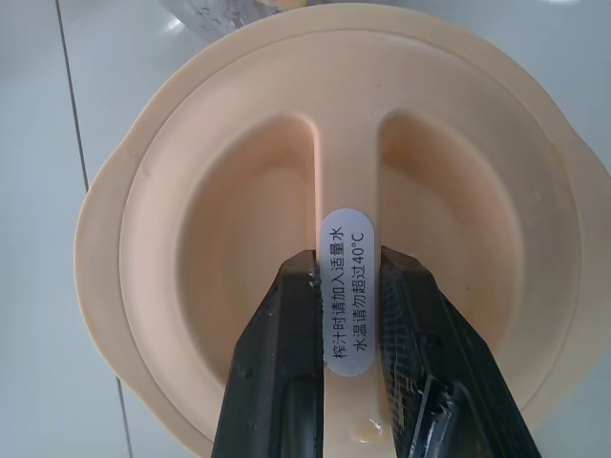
<question>Please tell me the depth of the spot at pixel <224, 282> as seen from the camera. Give it in inches.</question>
<answer>4.4</answer>
<question>How much distance lies between the spot at pixel <202, 169> and the spot at pixel <136, 329>, point to point, in inches?</question>
<answer>1.8</answer>
<question>Between the spot at pixel <224, 282> and the spot at pixel <389, 413>, what's the distance, in inches?</question>
<answer>2.2</answer>
<question>Please tell me the depth of the spot at pixel <273, 72> as seen from the camera. Give it in inches.</question>
<answer>3.8</answer>
<question>What's the distance to the spot at pixel <389, 413> from the camera position, in inches?</question>
<answer>3.4</answer>
<question>How far does the spot at pixel <136, 329> lie from the point of view of this shot, in inches?</question>
<answer>4.0</answer>
<question>Work out how far the spot at pixel <202, 169> is from the camera's viewpoint. Give it in inches.</question>
<answer>3.9</answer>
<question>Is the spot at pixel <487, 75> nearer than 2 inches to the camera or not? Answer yes or no.</question>
<answer>No.</answer>
